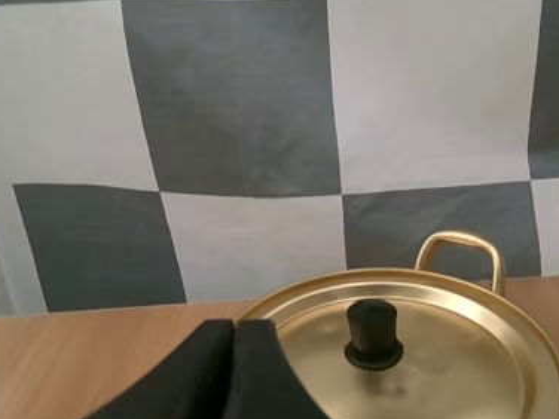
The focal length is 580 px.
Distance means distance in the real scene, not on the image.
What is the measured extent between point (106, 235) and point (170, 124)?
140 mm

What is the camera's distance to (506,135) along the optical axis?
0.46 m

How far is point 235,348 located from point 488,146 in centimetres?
39.5

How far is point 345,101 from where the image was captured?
0.45 meters

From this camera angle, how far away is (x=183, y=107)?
0.46m

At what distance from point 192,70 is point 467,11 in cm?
21.1

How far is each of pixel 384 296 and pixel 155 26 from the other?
26.6 cm

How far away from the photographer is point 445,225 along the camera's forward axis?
0.47 metres

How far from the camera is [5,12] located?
18.18 inches

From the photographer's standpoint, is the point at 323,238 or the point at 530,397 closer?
the point at 530,397

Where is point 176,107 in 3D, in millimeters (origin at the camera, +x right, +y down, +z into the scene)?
(-81, -80, 457)

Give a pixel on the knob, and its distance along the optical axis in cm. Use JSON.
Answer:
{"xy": [375, 335], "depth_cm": 26.5}

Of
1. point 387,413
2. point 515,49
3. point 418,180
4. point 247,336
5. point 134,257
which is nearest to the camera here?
point 247,336

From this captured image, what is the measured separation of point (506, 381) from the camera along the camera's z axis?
0.851ft

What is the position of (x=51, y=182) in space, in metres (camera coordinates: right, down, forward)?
(-0.208, -0.025, 0.533)

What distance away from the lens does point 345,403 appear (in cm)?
25.3

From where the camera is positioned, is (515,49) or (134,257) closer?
(515,49)

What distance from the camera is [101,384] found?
15.66 inches

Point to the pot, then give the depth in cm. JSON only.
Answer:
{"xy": [452, 406], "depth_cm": 24.6}
